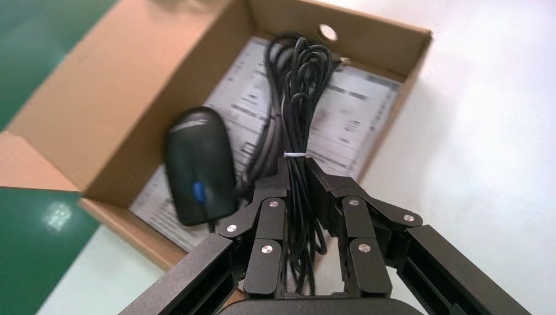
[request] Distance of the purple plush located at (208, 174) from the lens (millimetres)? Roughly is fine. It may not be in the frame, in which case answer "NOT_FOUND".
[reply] NOT_FOUND
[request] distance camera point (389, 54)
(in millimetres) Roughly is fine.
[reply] roughly 240 millimetres
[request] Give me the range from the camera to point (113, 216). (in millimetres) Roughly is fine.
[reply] roughly 213 millimetres
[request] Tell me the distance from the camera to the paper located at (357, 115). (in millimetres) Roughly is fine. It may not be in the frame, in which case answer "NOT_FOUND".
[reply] roughly 252 millimetres
